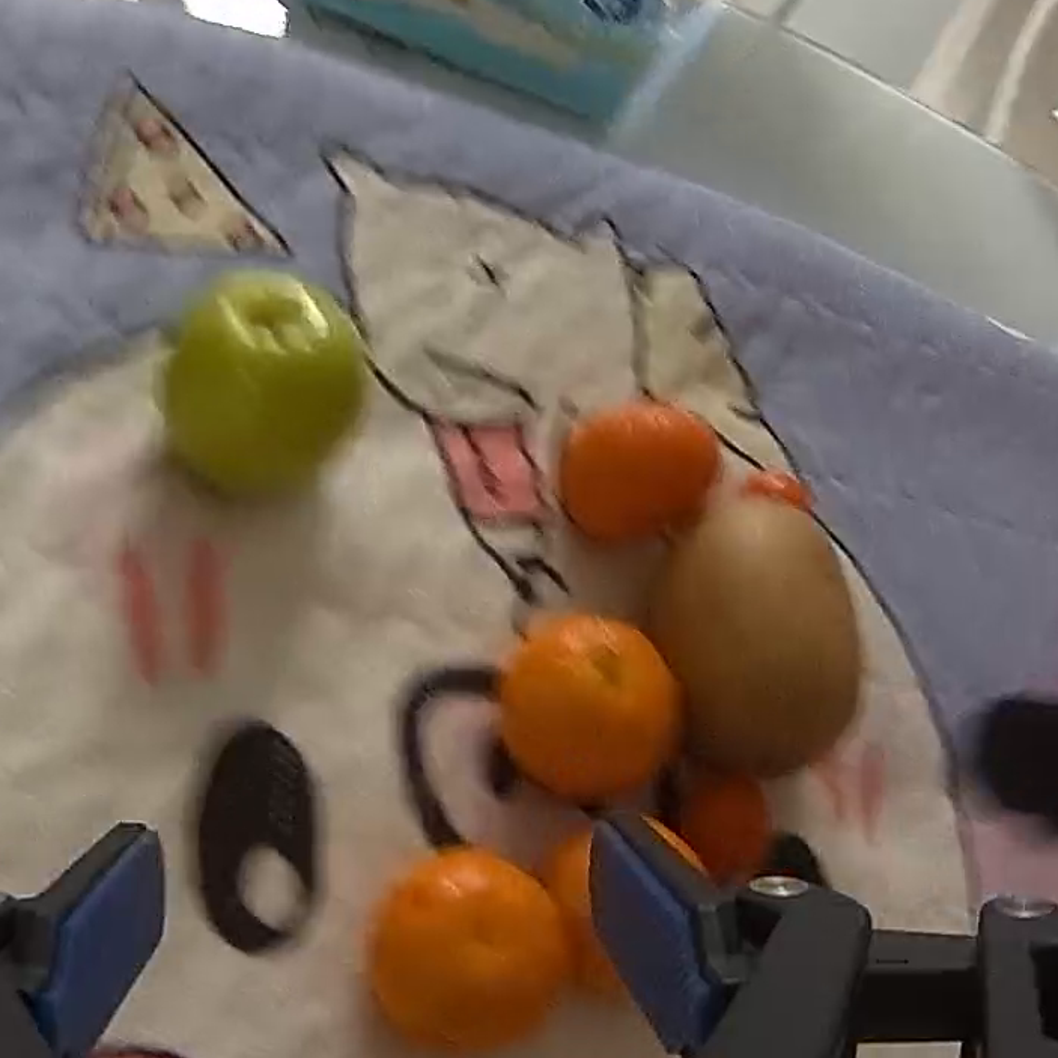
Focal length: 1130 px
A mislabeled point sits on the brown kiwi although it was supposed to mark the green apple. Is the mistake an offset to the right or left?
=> Right
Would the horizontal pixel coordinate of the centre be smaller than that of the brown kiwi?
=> Yes
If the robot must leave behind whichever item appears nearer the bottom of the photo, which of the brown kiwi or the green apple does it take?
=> The green apple
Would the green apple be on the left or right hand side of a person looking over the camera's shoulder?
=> Left
